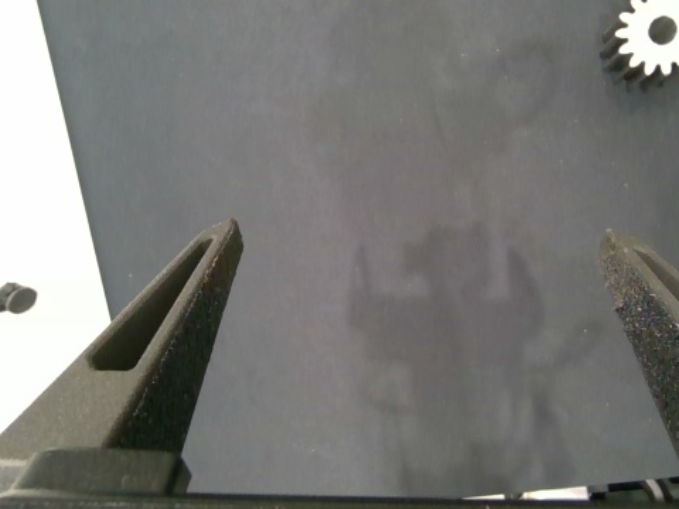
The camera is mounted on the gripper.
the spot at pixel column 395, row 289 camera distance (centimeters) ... 33
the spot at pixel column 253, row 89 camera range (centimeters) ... 34
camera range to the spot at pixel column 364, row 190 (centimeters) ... 33
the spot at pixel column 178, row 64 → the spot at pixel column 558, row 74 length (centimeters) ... 27
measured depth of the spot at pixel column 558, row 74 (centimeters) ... 29
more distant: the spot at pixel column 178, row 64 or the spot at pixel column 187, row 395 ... spot at pixel column 178, row 64
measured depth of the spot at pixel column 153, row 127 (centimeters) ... 36
